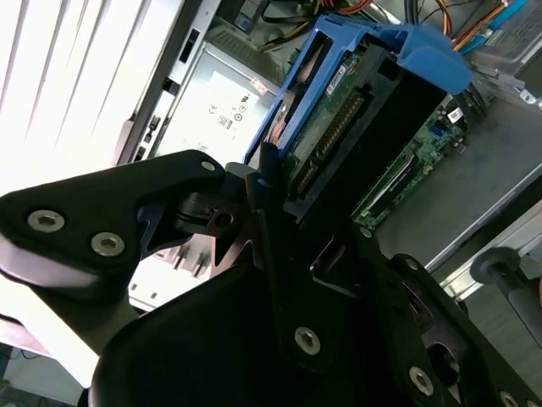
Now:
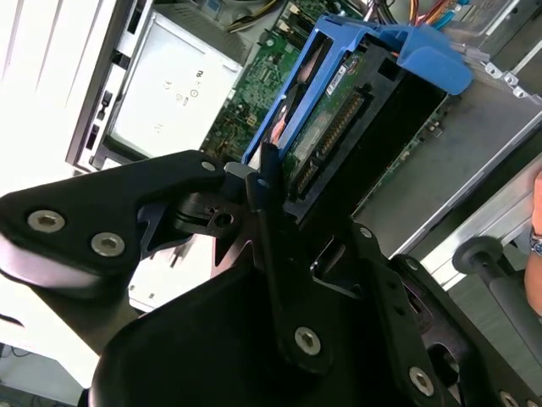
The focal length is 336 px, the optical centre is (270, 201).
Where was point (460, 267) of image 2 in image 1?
[477, 277]
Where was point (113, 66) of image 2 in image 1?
[163, 93]
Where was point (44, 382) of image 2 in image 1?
[52, 385]
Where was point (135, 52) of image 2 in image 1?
[184, 79]
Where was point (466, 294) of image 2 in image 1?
[472, 298]
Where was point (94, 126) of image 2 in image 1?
[140, 148]
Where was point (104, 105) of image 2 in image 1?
[151, 129]
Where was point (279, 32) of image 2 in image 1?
hidden
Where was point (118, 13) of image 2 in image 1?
[172, 45]
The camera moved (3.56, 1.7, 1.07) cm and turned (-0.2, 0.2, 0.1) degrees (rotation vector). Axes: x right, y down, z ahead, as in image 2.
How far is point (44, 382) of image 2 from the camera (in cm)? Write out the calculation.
Same point in image 1: (52, 385)
Lens distortion: small
Without the rotation = (52, 385) rotated by (0.2, -0.2, -0.1) degrees = (51, 384)
Shift in x = 51 − 44 = 7 px, too small to triangulate
Estimated depth ≈ 207.9 cm
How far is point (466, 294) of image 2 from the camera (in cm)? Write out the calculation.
Same point in image 1: (472, 298)
Lens distortion: small
Without the rotation = (472, 298) rotated by (0.2, -0.2, -0.1) degrees = (470, 296)
Shift in x = 470 − 466 = 4 px, too small to triangulate
Estimated depth ≈ 181.9 cm
